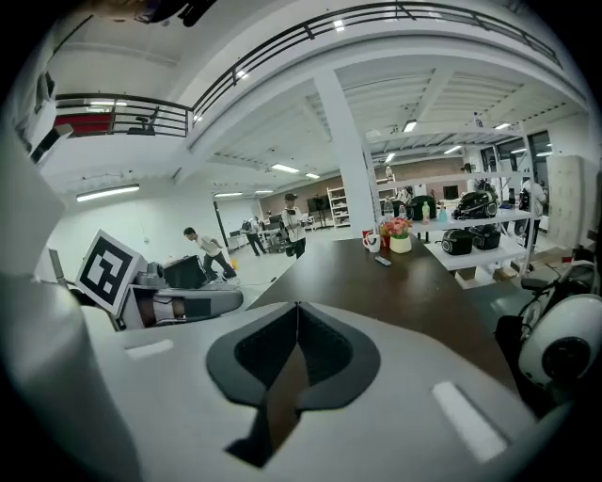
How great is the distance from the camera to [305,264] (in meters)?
0.84

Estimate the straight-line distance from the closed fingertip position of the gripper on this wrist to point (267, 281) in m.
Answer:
2.74

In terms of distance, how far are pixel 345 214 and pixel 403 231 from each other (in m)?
4.68

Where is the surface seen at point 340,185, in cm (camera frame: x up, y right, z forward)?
(187.7, 139.6, 476.7)

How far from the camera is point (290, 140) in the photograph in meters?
2.52

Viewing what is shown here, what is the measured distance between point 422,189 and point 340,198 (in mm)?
3042

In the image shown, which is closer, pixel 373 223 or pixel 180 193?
pixel 373 223

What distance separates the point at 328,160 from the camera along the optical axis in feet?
13.71

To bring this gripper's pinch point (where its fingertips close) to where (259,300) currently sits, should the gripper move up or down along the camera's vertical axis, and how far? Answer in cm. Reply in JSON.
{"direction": "down", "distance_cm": 21.2}

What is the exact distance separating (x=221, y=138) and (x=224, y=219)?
3985 mm

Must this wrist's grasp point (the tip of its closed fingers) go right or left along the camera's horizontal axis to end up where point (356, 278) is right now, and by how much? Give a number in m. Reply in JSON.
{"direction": "right", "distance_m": 0.241}

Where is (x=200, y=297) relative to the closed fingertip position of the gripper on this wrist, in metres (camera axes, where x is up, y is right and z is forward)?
(-0.012, -0.104, 0.024)

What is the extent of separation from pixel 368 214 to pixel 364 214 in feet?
0.10

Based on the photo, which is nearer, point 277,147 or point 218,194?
point 277,147

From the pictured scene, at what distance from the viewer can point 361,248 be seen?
34.16 inches

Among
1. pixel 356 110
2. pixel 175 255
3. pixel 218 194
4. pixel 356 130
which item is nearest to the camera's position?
pixel 356 130

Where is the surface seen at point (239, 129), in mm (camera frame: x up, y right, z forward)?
(1364, -773, 1431)

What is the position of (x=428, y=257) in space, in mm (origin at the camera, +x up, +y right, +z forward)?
(-87, 597, 536)

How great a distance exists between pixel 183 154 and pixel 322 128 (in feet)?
7.53

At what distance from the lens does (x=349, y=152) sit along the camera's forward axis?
1.01 metres

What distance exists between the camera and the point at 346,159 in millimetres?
1046

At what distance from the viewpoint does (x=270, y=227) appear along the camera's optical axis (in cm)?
490.3

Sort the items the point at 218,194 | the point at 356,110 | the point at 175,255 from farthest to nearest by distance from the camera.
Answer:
the point at 218,194 → the point at 175,255 → the point at 356,110

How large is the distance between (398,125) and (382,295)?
337.1cm

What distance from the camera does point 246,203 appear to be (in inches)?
203.93

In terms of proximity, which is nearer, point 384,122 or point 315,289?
point 315,289

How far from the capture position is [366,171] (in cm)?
100.3
